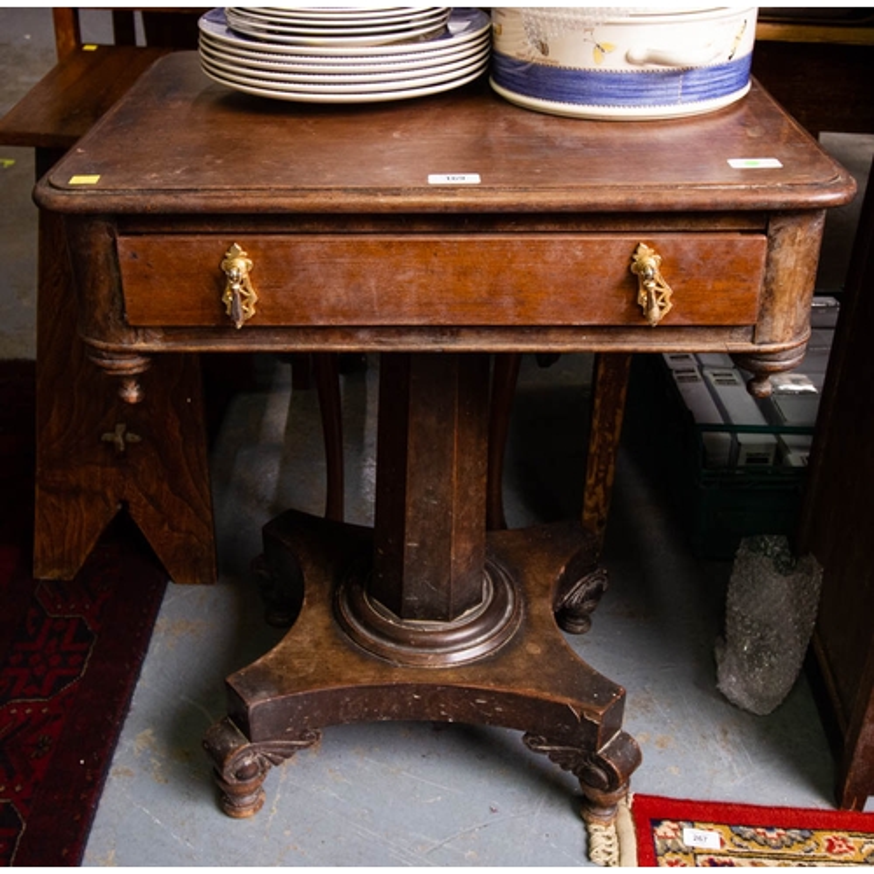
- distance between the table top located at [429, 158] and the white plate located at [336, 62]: 0.4 feet
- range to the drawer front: 4.4 feet
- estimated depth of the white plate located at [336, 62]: 4.6 feet
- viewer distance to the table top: 4.5 feet
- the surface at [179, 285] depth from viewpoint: 4.5 feet
